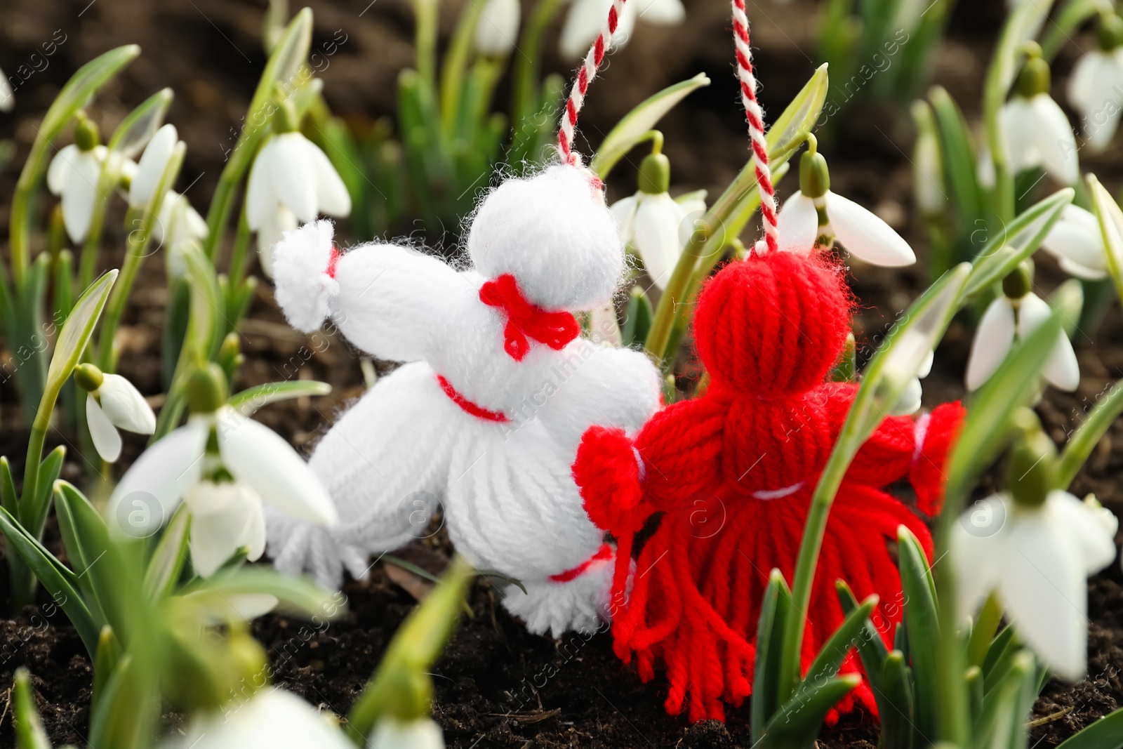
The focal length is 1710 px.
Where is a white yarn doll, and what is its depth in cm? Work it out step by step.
Location: (474, 394)
Opposite edges: (460, 552), (494, 189)
Apparent size = √((494 - 460)² + (552 - 189)²) = 365 px
Actual size ≈ 5.7 cm
Depth = focal length × actual size / apparent size = 1710 × 5.7 / 365 = 26.7 cm
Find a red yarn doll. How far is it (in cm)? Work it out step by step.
Location: (755, 488)
Opposite edges: (674, 713), (825, 262)
Apparent size = √((825 - 674)² + (713 - 262)²) = 476 px
Actual size ≈ 7.1 cm
Depth = focal length × actual size / apparent size = 1710 × 7.1 / 476 = 25.5 cm
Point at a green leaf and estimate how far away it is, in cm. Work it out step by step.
Location: (997, 411)
Opposite edges: (943, 510), (1053, 312)
Apparent size = √((1053 - 943)² + (510 - 312)²) = 227 px
Actual size ≈ 2.6 cm
Depth = focal length × actual size / apparent size = 1710 × 2.6 / 227 = 19.6 cm
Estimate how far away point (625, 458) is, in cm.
24.8
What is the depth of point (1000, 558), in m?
0.200
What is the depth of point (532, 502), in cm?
26.5
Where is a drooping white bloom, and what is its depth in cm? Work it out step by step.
Location: (217, 490)
Opposite edges: (121, 483), (327, 494)
Apparent size = √((327 - 121)² + (494 - 483)²) = 206 px
Actual size ≈ 2.6 cm
Depth = focal length × actual size / apparent size = 1710 × 2.6 / 206 = 21.6 cm
